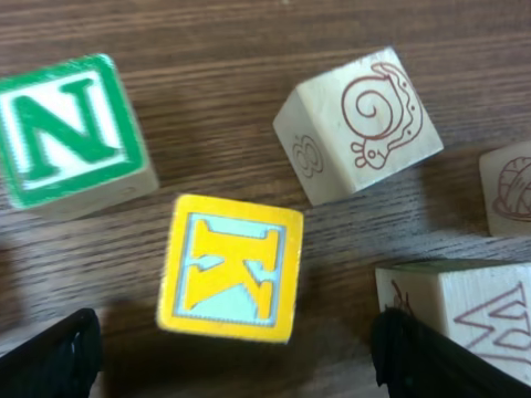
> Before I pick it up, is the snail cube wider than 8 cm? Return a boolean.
False
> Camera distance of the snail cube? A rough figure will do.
The depth is 9 cm.
